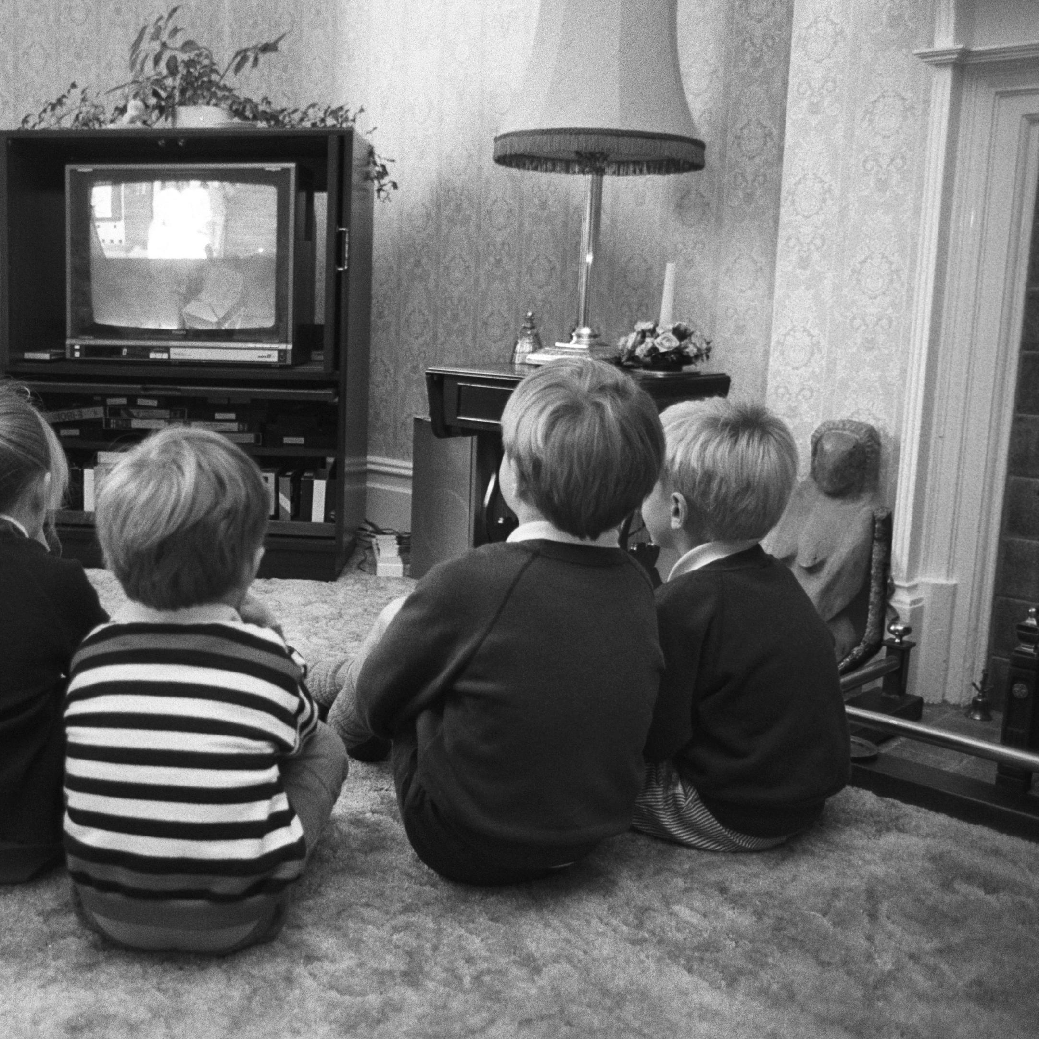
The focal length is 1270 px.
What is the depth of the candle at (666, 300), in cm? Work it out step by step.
Endpoints: (672, 262), (664, 329)
True size ≈ 16.4 cm
Apparent size = √((672 − 664)² + (329 − 262)²) = 67 px
Distance from the camera = focal length × true size / apparent size = 1270 × 16.4 / 67 = 310.9 cm
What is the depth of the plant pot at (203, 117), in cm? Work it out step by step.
Endpoints: (174, 116), (232, 116)
True size ≈ 16.0 cm
Apparent size = 232 − 174 = 58 px
Distance from the camera = focal length × true size / apparent size = 1270 × 16.0 / 58 = 350.3 cm
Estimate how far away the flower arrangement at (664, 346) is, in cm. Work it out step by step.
Endpoints: (617, 345), (712, 347)
True size ≈ 22.5 cm
Apparent size = √((712 − 617)² + (347 − 345)²) = 95 px
Distance from the camera = focal length × true size / apparent size = 1270 × 22.5 / 95 = 300.8 cm
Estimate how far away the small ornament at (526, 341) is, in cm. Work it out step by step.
Endpoints: (533, 311), (513, 364)
True size ≈ 15.0 cm
Apparent size = √((533 − 513)² + (364 − 311)²) = 57 px
Distance from the camera = focal length × true size / apparent size = 1270 × 15.0 / 57 = 334.2 cm
